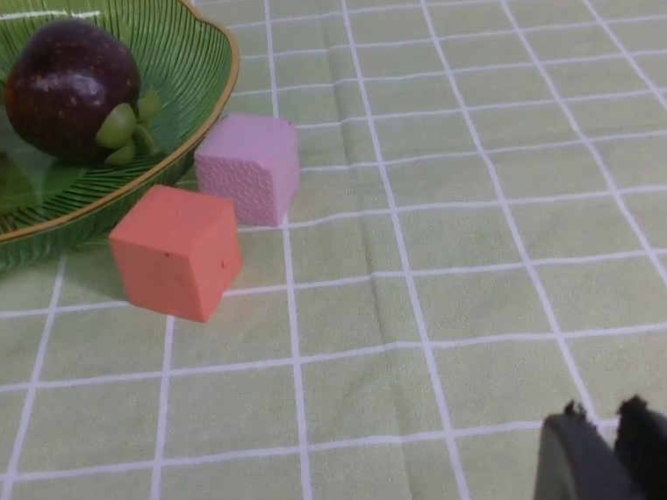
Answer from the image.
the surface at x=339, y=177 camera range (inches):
15.1
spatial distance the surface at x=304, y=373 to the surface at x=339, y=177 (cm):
12.2
